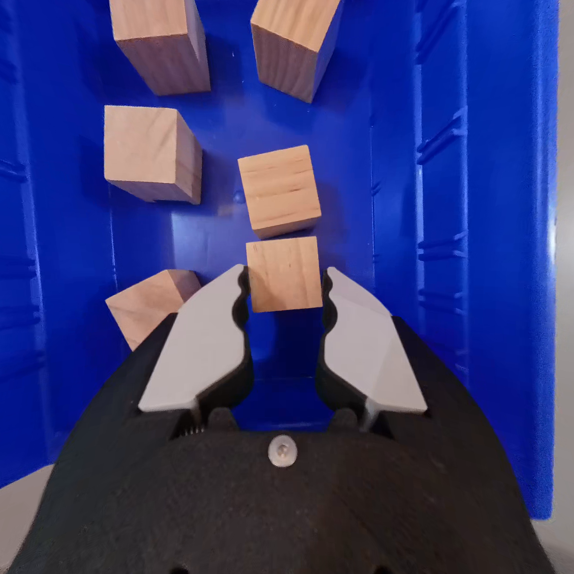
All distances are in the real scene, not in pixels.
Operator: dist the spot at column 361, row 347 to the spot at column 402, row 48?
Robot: 0.155 m
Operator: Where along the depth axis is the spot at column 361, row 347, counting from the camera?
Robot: 0.079 m
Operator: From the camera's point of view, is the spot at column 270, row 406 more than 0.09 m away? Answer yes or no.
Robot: yes
